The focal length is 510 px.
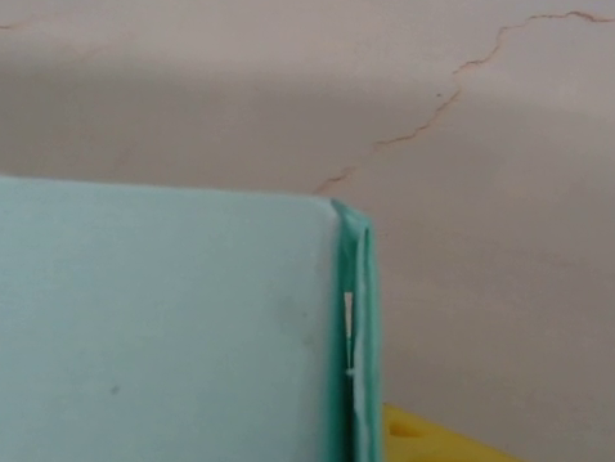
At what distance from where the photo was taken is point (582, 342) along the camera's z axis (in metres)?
0.131

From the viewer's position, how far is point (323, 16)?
16.8cm

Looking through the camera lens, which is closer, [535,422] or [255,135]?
[535,422]

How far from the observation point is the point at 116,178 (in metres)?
0.158

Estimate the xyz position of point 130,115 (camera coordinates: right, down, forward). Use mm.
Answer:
(-55, -36, 164)

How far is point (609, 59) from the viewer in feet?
0.505

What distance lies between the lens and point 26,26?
17.7cm

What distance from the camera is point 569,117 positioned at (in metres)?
0.150

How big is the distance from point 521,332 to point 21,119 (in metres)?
0.166

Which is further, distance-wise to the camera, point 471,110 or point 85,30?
point 85,30

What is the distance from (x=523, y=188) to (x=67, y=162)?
13.8 cm

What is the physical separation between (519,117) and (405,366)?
82mm

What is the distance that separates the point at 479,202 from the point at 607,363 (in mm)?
56

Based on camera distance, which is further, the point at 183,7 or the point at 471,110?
the point at 183,7

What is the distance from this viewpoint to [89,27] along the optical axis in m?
0.175

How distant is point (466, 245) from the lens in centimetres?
14.2

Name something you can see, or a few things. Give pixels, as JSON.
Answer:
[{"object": "paper box", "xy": [135, 377]}]

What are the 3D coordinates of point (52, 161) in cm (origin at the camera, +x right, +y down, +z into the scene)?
(-7.9, -2.1, 16.2)
